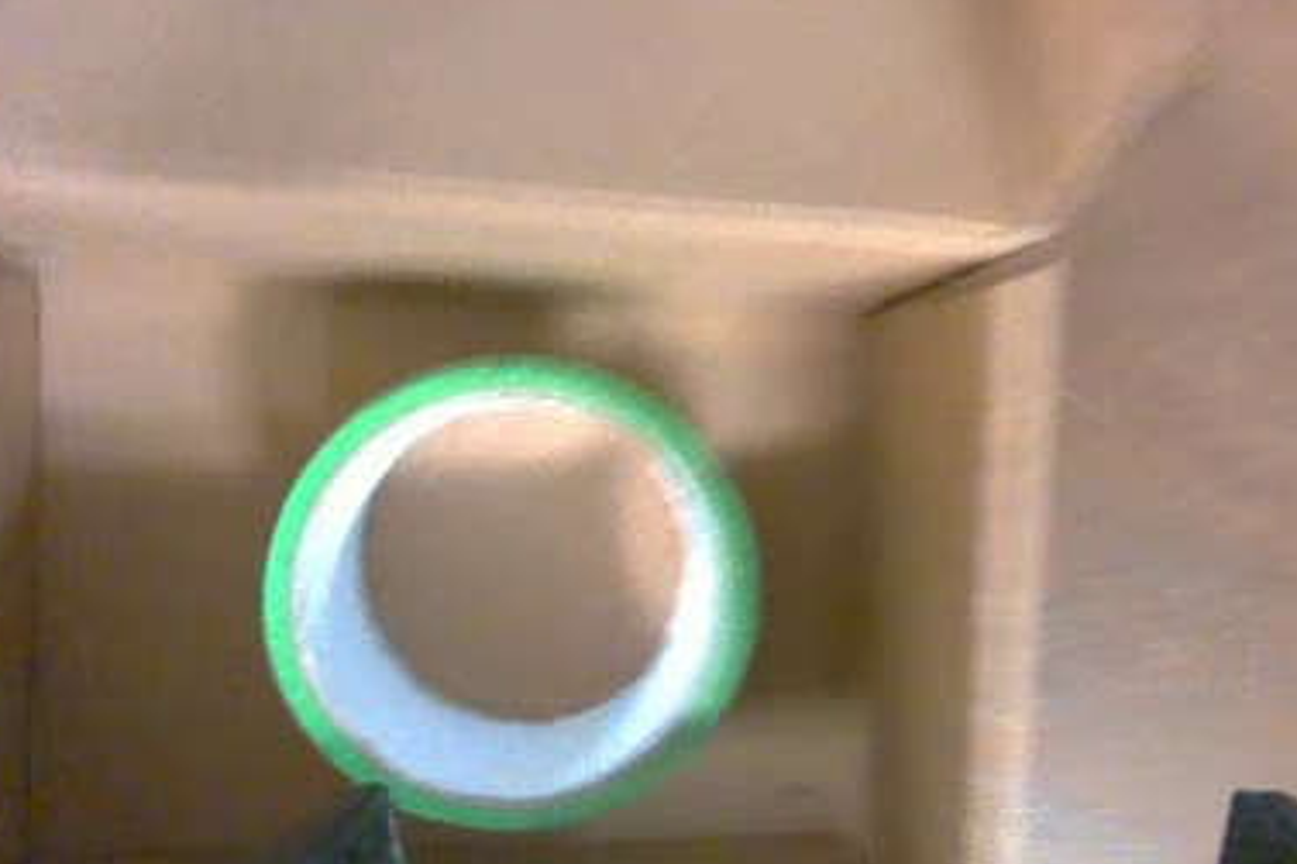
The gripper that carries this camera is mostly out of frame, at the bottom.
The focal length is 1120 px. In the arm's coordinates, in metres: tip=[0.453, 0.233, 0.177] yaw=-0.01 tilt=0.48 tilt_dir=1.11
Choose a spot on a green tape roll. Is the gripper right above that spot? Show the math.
Green tape roll: at (479, 769)
Going straight down, the gripper lands at: (657, 572)
Offset right in the image ≈ -0.039 m
Offset up in the image ≈ -0.037 m
Image right, in the arm's axes = (cos(yaw), sin(yaw)) = (cos(-0.01), sin(-0.01)) = (1.000, -0.010)
Image up, in the arm's axes = (-sin(yaw), cos(yaw)) = (0.010, 1.000)
Move = offset right × image right + offset up × image up = -0.039 × (1.000, -0.010) + (-0.037) × (0.010, 1.000) = (-0.039, -0.037) m
Target = tip + move = (0.453, 0.233) + (-0.039, -0.037) = (0.414, 0.196) m
Length of the move = √((-0.039)² + (-0.037)²) = 0.054 m
Lined up (within 0.02 m)? 0.054 ≥ 0.02, so no
